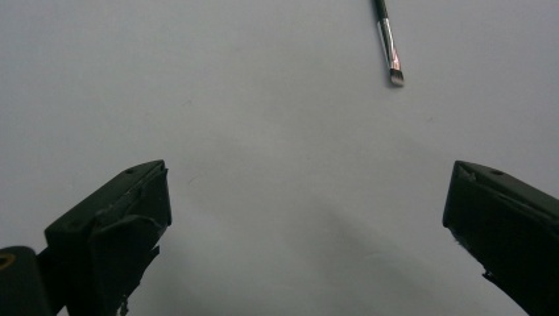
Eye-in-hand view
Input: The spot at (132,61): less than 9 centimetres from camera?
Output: No.
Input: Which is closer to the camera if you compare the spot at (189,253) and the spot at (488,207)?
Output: The spot at (488,207).
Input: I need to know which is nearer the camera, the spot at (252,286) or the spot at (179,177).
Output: The spot at (252,286).
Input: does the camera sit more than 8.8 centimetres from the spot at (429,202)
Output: Yes.
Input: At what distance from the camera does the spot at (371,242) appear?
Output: 13.7 centimetres.
